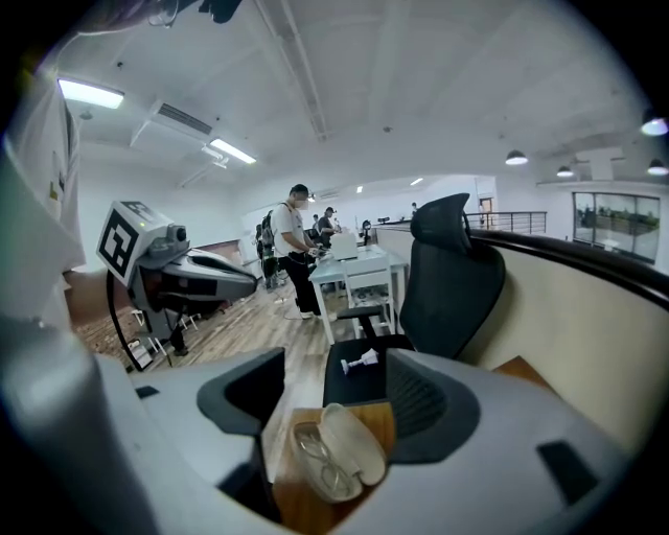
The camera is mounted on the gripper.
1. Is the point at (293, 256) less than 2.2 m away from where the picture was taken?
yes
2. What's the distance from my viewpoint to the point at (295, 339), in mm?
around 1732 mm
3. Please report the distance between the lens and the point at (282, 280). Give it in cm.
around 411.3 cm
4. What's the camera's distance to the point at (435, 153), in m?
around 3.033 m
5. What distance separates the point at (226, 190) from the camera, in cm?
around 366.5 cm
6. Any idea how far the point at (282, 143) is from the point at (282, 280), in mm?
around 3418 mm
